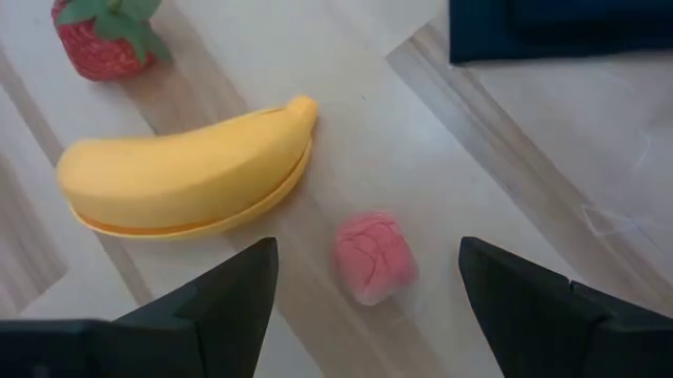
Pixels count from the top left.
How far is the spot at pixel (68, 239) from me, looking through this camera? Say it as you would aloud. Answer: Fourteen centimetres.
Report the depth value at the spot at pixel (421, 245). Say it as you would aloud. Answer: Twelve centimetres.
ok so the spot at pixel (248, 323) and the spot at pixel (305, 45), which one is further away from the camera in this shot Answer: The spot at pixel (305, 45).
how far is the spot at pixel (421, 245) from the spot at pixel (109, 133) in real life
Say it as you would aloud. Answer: Fourteen centimetres.
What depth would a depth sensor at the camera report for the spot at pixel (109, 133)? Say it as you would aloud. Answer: Fourteen centimetres.
